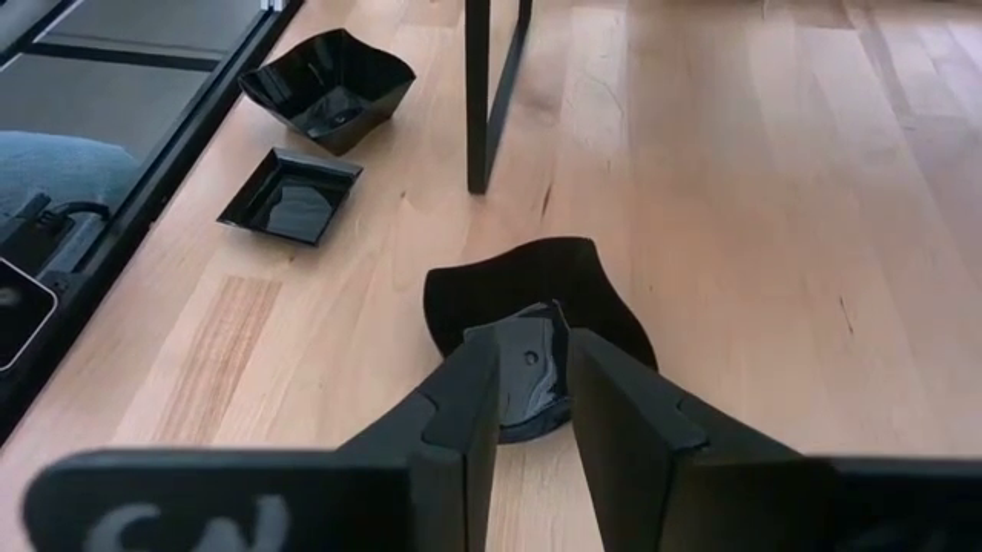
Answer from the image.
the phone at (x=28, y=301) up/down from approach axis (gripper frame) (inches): down: 1.4
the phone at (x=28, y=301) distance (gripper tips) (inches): 10.1
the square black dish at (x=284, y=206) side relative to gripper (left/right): left
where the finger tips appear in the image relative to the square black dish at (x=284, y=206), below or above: below
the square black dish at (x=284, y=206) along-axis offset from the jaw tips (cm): 19.2
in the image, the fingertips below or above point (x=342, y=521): above
